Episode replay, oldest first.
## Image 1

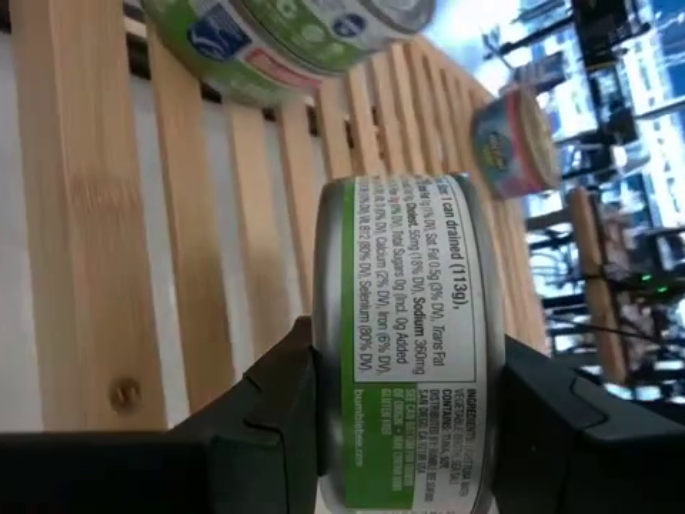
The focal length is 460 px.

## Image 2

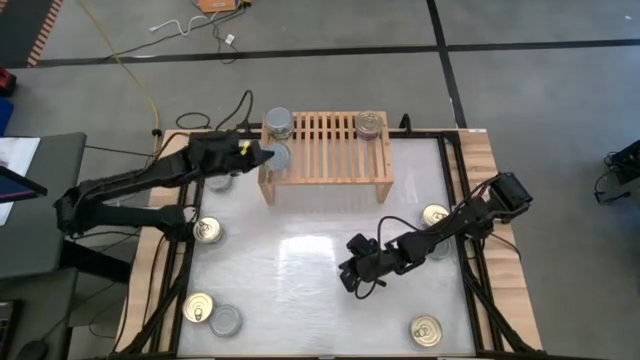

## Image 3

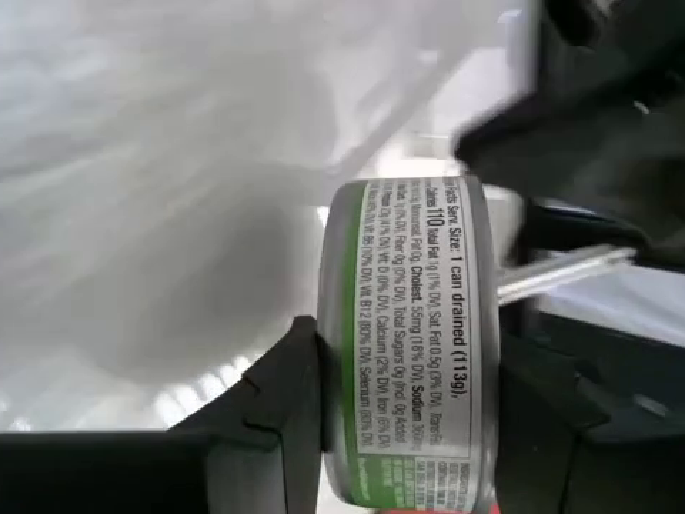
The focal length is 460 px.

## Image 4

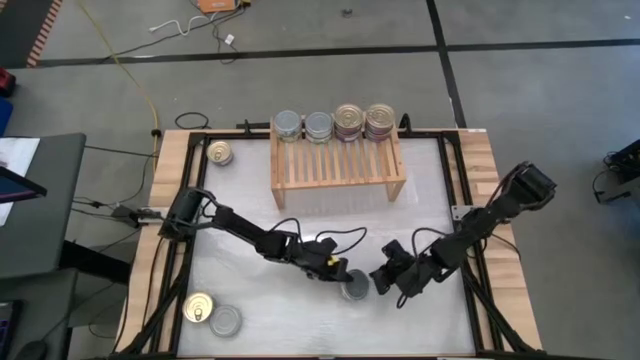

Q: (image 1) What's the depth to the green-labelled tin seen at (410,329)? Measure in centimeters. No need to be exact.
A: 8 centimetres.
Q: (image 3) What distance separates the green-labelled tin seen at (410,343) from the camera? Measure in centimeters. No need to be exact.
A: 8 centimetres.
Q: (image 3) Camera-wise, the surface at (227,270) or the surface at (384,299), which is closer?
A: The surface at (384,299).
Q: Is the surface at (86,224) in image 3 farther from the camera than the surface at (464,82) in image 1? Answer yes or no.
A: No.
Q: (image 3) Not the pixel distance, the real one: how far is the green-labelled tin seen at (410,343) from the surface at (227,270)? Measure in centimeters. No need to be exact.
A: 7 centimetres.
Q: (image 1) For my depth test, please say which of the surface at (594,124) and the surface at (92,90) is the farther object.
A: The surface at (594,124).
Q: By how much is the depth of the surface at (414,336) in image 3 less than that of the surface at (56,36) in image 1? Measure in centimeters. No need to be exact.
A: 3 centimetres.
